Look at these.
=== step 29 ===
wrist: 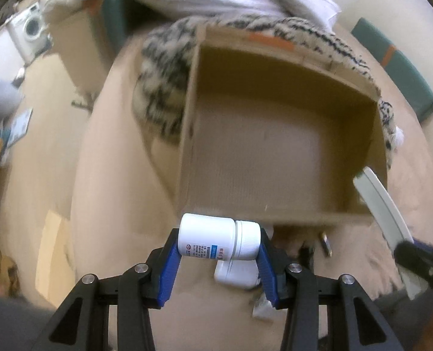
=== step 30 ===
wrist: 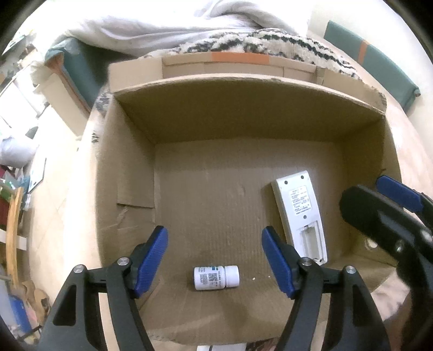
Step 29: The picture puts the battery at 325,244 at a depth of 244 millimeters.
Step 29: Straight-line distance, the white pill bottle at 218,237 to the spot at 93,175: 242 millimeters.
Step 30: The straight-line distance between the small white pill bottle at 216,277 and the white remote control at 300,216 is 112 millimeters.
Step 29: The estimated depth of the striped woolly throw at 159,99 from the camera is 245 millimeters.
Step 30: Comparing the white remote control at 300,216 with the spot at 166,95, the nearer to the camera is the spot at 166,95.
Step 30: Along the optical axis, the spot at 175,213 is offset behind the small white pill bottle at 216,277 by 34 millimeters.
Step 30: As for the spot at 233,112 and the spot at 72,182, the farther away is the spot at 72,182.
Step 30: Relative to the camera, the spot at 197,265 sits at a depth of 175 millimeters.
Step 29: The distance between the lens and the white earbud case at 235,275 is 198 millimeters.
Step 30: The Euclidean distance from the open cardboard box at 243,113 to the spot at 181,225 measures 136 millimeters.
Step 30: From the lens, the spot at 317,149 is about 200 millimeters away.
